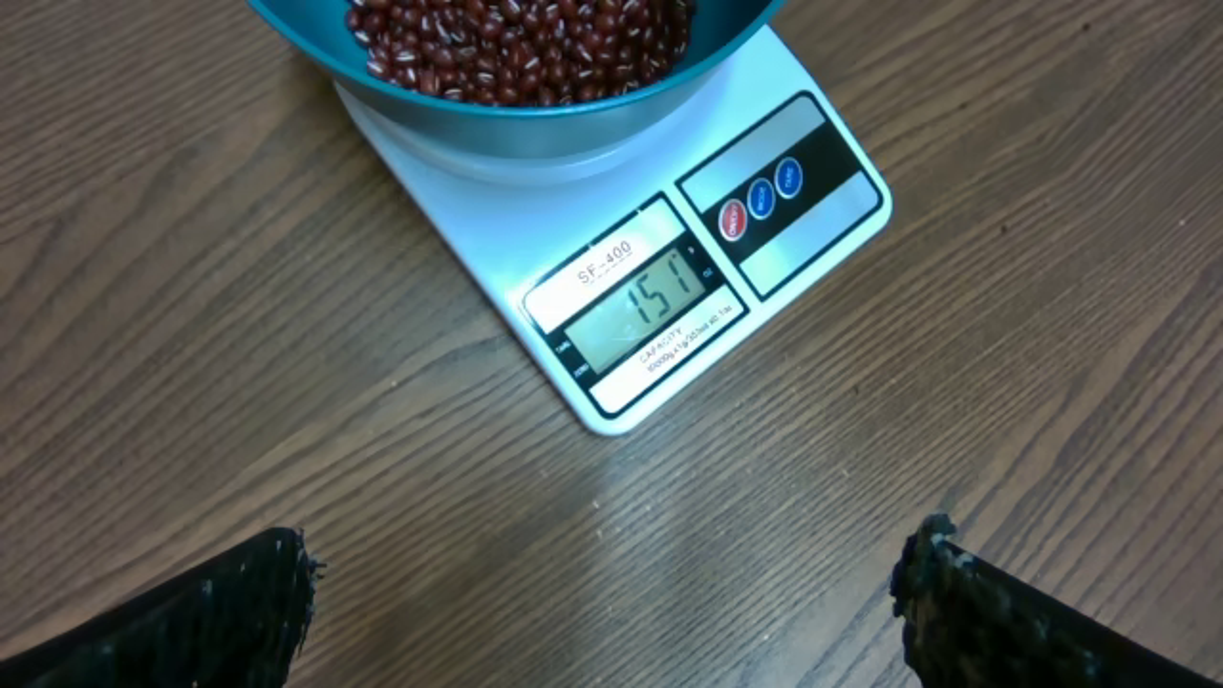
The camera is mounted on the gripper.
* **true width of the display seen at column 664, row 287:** 2.1 centimeters.
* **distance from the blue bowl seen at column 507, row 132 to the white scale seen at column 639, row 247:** 8.0 centimeters.
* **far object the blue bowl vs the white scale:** The white scale.
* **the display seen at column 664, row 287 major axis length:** 5.2 centimeters.
